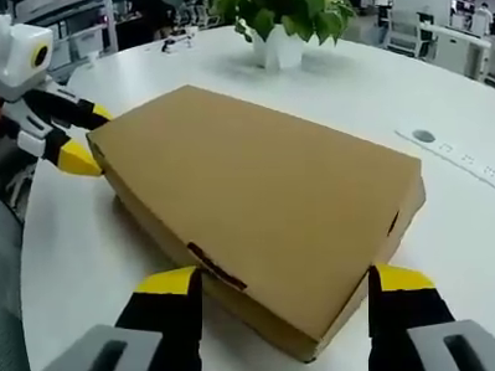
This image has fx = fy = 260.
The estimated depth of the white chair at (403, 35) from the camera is 272 cm.
